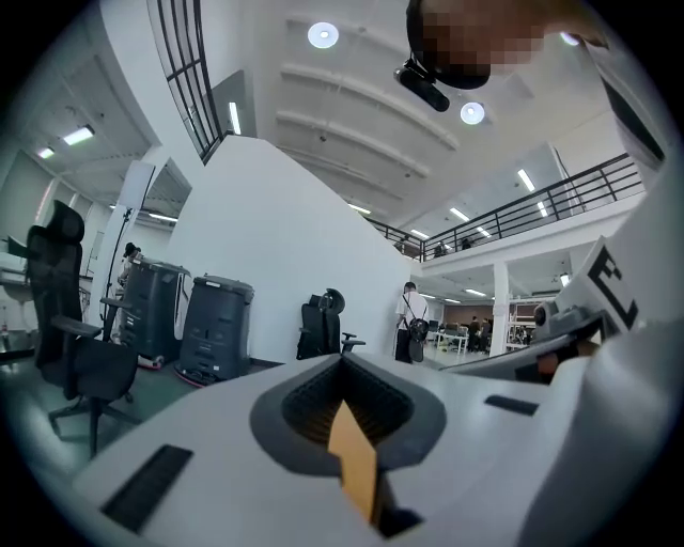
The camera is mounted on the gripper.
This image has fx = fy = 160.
Which of the spot at (352, 250) and the spot at (446, 158) is at the greater distance from the camera?
Answer:
spot at (446, 158)
Which of the spot at (371, 279) and the spot at (421, 272) is at the greater distance from the camera?
Answer:
spot at (421, 272)
Which of the spot at (367, 213) and the spot at (296, 337) is at the greater distance from the camera?
Answer:
spot at (367, 213)
Tell me how far into the scene the spot at (200, 324) sits, measured from the camera. Give it in m.
Answer:
1.25
Distance, the spot at (296, 337) to the spot at (200, 324)? Give it in m.
Answer:
1.39
